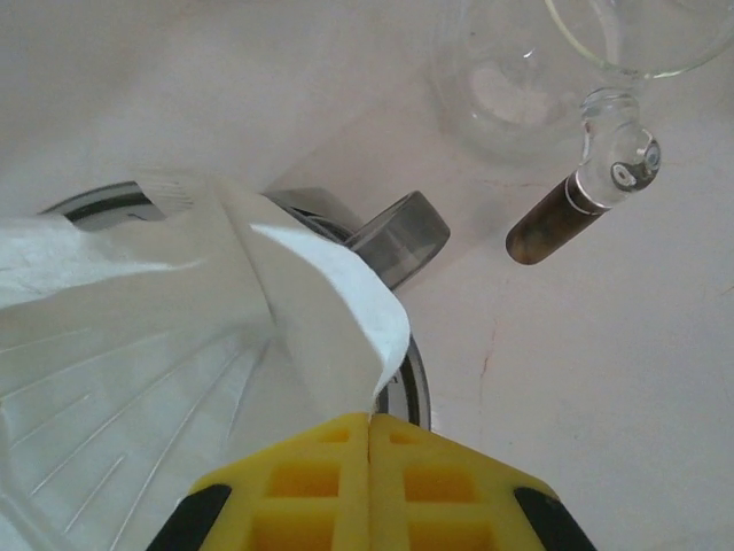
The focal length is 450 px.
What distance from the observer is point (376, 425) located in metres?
0.084

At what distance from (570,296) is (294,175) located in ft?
0.580

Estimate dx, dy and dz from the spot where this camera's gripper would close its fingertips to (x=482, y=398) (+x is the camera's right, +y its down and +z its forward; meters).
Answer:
(0.071, 0.043, 0.184)

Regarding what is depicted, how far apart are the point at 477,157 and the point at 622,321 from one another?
13.2cm

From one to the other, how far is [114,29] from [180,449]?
0.231m

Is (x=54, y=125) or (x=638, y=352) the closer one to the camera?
(x=54, y=125)

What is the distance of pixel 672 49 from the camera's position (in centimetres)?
24.3

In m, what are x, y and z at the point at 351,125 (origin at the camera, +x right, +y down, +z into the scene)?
(-0.007, -0.083, 0.251)

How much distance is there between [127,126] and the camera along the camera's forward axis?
251 millimetres

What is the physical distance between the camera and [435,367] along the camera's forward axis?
275 millimetres

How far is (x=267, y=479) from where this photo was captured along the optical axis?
0.066m

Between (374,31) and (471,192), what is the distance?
0.335ft

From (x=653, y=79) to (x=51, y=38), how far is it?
0.330 metres

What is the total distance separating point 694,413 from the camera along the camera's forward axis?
0.917 feet

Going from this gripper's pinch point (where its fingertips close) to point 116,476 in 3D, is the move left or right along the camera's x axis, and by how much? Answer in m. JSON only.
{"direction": "left", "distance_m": 0.137}

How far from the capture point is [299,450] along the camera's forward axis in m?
0.074

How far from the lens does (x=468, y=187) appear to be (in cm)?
25.6

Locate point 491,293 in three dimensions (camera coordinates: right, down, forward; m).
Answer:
(0.075, 0.010, 0.267)

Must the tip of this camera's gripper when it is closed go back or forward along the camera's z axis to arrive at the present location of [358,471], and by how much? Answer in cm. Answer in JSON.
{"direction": "back", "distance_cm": 2.6}

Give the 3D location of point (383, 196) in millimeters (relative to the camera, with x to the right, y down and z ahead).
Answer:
(11, -45, 257)

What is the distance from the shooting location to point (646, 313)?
26.8 cm

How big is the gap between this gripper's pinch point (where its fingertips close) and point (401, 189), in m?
0.183

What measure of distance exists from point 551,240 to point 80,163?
0.255 meters

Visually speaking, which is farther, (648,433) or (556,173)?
(648,433)
